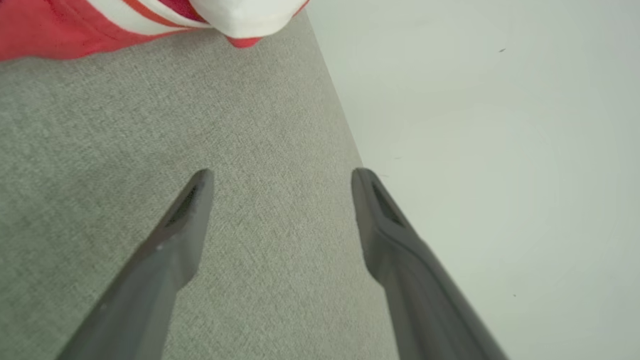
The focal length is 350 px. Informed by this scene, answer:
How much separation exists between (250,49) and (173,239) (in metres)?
0.165

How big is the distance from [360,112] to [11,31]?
0.583m

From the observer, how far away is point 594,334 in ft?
2.746

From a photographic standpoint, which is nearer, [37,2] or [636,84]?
[37,2]

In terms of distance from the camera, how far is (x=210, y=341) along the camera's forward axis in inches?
5.74

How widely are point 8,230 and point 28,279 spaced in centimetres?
1.6

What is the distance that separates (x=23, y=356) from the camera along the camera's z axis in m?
0.086

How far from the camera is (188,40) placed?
6.18 inches

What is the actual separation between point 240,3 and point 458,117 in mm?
565

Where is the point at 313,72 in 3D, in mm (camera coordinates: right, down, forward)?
(-6, -100, 317)

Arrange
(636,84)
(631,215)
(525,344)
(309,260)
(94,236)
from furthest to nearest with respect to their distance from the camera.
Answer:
(525,344) → (631,215) → (636,84) → (309,260) → (94,236)

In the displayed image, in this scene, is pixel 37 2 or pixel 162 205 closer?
pixel 37 2

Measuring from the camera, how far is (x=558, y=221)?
2.295ft

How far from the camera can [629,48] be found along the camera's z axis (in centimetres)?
52.5

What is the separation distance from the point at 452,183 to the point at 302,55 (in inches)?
19.32

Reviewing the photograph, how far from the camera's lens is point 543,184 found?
2.180 feet

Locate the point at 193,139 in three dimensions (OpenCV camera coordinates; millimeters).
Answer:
(-57, -18, 151)

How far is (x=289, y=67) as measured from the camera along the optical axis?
0.260 meters

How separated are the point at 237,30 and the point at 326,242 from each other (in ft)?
0.562

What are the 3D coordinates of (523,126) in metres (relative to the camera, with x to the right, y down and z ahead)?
(0.342, -0.091, 0.613)

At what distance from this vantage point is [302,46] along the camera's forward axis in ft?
0.990

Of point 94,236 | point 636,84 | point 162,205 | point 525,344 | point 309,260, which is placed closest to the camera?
point 94,236

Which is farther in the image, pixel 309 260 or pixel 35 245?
pixel 309 260
